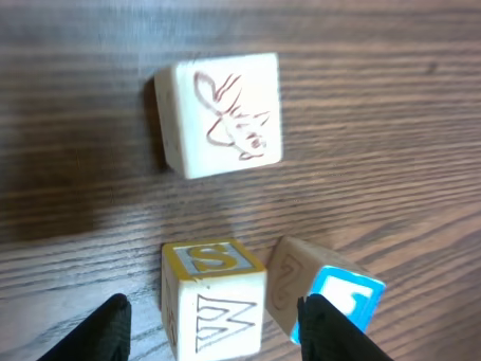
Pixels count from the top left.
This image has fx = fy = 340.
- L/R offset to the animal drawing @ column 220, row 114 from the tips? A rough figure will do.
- 3 mm to the right
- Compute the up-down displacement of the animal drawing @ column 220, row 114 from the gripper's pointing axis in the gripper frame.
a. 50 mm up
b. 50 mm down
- a
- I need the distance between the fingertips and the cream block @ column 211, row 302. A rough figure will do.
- 7 mm
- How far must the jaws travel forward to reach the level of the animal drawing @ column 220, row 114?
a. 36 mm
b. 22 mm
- b
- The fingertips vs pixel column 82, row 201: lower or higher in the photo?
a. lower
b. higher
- a
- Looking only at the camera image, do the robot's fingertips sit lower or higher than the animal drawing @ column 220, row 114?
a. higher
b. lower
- b
